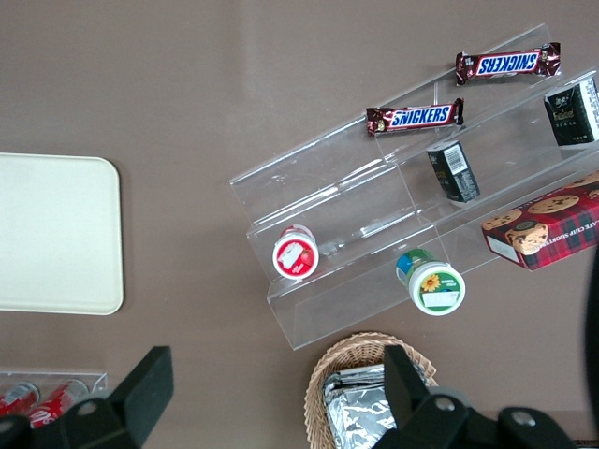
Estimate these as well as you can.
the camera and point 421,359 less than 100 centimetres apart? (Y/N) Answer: Y.
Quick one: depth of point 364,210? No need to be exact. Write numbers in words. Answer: Fifty-eight centimetres.
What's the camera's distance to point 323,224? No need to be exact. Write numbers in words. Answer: Fifty-eight centimetres.
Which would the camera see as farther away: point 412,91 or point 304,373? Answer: Point 304,373.
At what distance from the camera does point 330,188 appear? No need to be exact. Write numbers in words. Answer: Fifty-seven centimetres.
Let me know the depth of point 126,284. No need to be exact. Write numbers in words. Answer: Sixty-one centimetres.
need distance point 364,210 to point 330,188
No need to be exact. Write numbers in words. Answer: Six centimetres.
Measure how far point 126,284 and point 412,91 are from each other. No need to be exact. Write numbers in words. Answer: Fifty-four centimetres.
